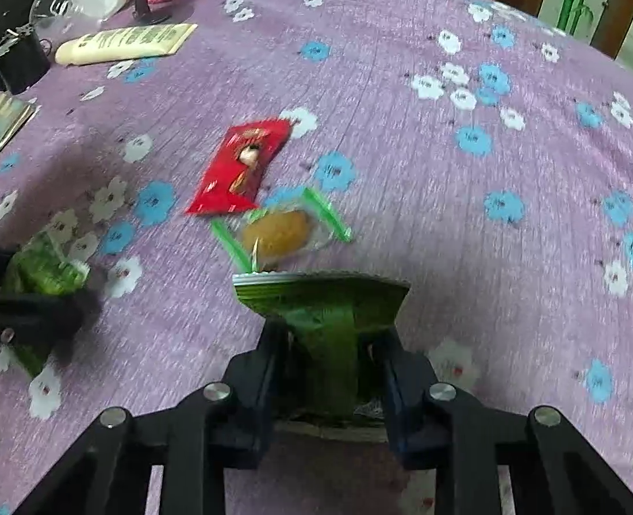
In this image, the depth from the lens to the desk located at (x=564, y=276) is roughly 0.135 meters.
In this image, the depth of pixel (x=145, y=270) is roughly 0.142 meters.
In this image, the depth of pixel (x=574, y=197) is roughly 0.155 meters.
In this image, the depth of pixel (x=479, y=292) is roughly 0.134 meters.
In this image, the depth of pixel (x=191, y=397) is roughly 0.075 meters.
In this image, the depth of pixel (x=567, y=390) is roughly 0.110 meters.
